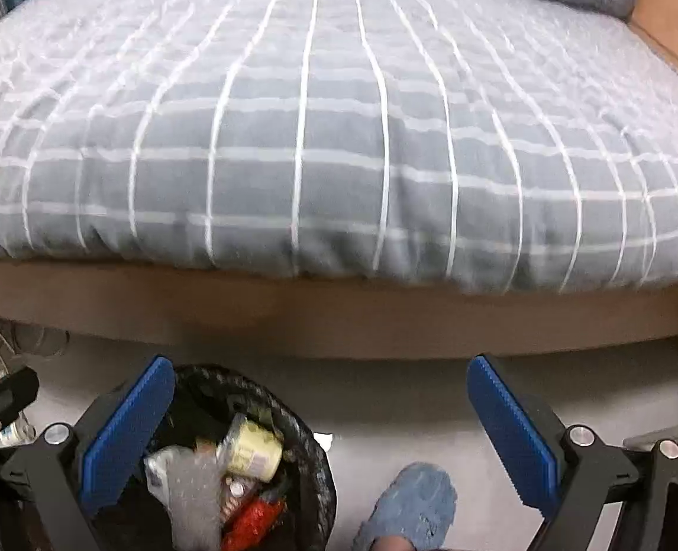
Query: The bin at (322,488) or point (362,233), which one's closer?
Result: Point (362,233).
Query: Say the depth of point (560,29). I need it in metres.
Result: About 0.452 metres.
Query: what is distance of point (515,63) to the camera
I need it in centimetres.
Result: About 30.6 centimetres.
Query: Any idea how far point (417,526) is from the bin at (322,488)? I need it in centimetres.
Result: About 26.2 centimetres.
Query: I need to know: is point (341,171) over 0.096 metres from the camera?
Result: Yep.
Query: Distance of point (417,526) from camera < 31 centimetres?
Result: Nope.
